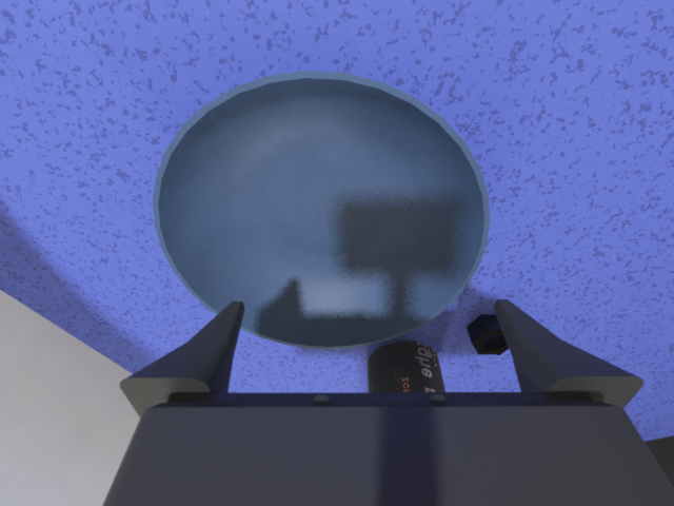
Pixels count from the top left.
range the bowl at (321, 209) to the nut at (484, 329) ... 6.6 in.
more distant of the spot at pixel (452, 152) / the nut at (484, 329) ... The nut at (484, 329).
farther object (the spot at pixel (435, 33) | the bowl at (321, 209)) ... The bowl at (321, 209).
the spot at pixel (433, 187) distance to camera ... 8.8 in.
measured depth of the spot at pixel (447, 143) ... 7.4 in.
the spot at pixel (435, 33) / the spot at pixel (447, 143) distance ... 2.2 in.
